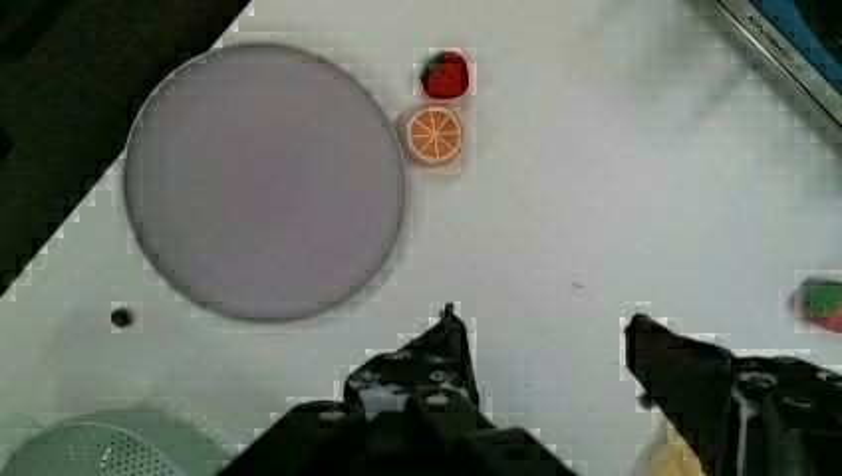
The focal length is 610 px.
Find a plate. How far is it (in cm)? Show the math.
Pixel: (265, 181)
Edge pixels: (124, 183), (404, 183)
Span in pixels = 404 − 124 = 280 px
Real span ≈ 23.0 cm
Distance = focal length × real span / span in pixels = 610 × 23.0 / 280 = 50.1 cm
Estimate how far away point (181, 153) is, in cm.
50.3
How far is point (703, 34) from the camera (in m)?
0.532
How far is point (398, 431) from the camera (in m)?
0.108
